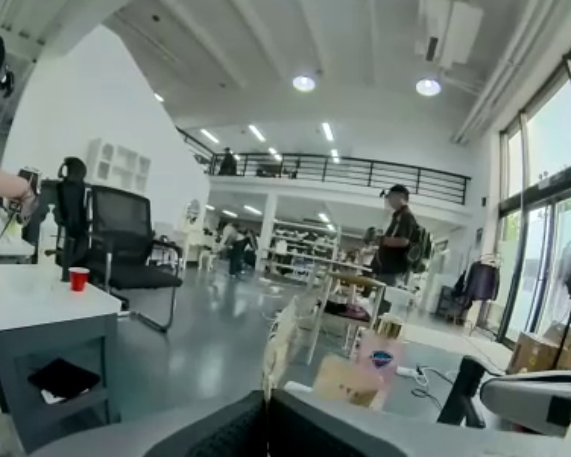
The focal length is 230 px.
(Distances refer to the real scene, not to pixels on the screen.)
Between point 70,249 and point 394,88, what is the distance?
677.7 centimetres

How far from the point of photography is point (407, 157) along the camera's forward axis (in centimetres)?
564.2

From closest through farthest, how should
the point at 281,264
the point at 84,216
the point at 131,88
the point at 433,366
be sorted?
the point at 84,216, the point at 433,366, the point at 131,88, the point at 281,264

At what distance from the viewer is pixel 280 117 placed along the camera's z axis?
642.0 centimetres

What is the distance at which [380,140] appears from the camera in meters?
6.064

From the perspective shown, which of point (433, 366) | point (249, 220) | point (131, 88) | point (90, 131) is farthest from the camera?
point (249, 220)

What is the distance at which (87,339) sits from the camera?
1.645ft

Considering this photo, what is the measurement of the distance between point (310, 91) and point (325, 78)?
55.0cm

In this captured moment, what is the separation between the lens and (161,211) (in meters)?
3.745

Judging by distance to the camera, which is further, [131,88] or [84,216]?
[131,88]

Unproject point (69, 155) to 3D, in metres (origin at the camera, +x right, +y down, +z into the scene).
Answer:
(-2.609, -1.032, 2.171)

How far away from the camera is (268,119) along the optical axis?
649.3 cm

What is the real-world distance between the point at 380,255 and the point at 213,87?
6.975 meters

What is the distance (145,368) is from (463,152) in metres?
7.241

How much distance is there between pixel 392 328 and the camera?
294 mm

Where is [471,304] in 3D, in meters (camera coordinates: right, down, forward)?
(3.691, 1.325, 3.712)

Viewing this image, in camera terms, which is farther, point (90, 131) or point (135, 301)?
point (90, 131)

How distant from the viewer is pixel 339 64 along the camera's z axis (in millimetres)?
5134

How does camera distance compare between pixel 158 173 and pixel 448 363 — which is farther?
pixel 158 173

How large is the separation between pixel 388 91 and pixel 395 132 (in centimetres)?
106.5

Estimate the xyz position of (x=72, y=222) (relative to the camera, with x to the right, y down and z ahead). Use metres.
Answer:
(-1.443, -0.106, 1.225)

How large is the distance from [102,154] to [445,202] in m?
6.563

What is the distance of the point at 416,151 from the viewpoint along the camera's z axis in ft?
18.302
